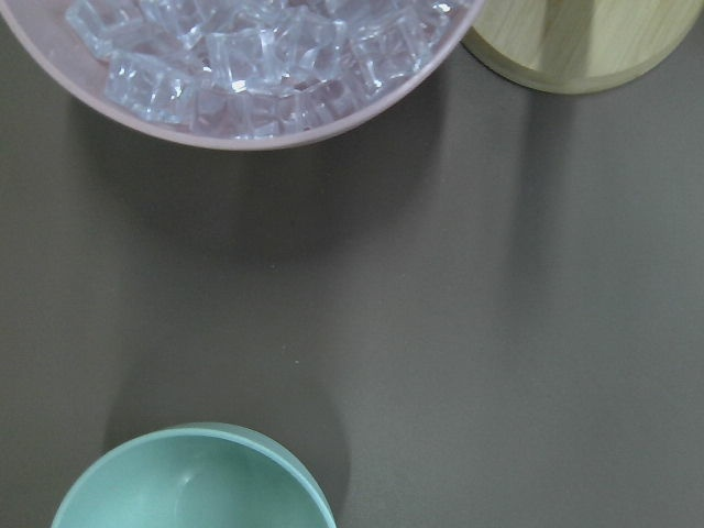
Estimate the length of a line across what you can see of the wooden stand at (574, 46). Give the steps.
True size: about 11.1 cm
Edge pixels: (466, 46), (675, 46)
Size in the image = 675 - 466 = 209 px
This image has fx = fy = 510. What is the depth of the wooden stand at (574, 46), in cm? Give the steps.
Depth = focal length * true size / size in the image = 510 * 11.1 / 209 = 27.1 cm
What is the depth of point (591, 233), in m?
0.280
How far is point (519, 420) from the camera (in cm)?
28.3
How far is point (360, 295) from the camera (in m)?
0.282
